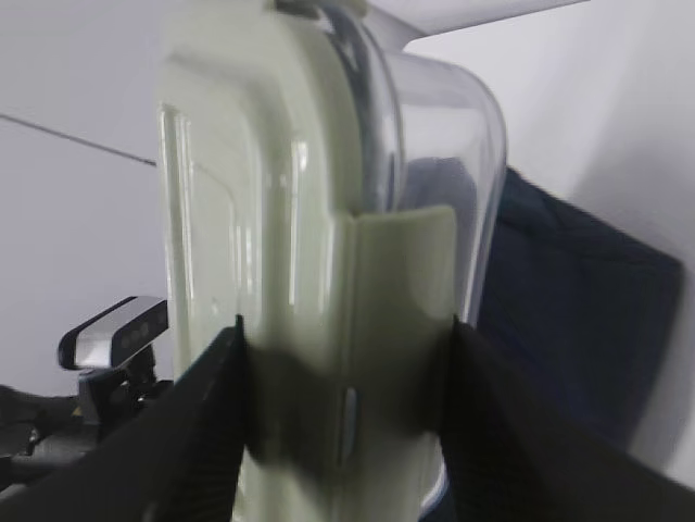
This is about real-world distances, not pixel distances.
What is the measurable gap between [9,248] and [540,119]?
71.9cm

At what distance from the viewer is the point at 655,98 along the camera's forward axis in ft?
1.20

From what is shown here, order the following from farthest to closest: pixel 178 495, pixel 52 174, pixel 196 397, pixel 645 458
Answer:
1. pixel 52 174
2. pixel 645 458
3. pixel 196 397
4. pixel 178 495

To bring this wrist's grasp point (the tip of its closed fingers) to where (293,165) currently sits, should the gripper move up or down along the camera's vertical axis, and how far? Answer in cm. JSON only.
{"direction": "up", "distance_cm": 3.8}

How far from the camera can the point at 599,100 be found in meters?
0.41

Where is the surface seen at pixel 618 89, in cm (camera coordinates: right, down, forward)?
(19.7, -11.1, 39.5)

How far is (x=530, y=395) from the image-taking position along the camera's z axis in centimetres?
8.6

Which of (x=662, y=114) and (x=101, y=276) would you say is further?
(x=101, y=276)

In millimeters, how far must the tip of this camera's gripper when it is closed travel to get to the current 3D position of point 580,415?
256

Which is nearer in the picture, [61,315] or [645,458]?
[645,458]

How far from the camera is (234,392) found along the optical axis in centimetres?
9.4

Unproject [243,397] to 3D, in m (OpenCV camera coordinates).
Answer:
(-0.020, 0.030, 0.102)

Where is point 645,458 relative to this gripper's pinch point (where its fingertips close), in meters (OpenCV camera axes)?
(0.169, 0.098, 0.184)

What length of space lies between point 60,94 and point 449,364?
732 mm

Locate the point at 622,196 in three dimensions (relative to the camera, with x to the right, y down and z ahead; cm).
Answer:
(18.7, -3.1, 36.9)

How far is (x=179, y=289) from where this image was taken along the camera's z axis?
0.15 meters

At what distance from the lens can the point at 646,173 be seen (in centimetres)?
35.6

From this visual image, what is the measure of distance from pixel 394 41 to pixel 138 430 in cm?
75.9

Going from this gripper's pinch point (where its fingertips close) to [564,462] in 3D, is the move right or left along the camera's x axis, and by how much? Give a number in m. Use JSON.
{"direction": "right", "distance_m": 0.028}

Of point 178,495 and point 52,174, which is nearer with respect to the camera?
point 178,495

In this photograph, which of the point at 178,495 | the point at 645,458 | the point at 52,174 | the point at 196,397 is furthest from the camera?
the point at 52,174

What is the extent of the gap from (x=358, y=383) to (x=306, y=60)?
0.06 m

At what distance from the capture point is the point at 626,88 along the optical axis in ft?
1.28

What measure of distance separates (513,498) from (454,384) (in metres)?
0.03

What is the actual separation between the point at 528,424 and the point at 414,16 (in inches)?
28.41

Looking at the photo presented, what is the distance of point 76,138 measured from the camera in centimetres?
71.0

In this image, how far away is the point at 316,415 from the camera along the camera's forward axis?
9.5 centimetres
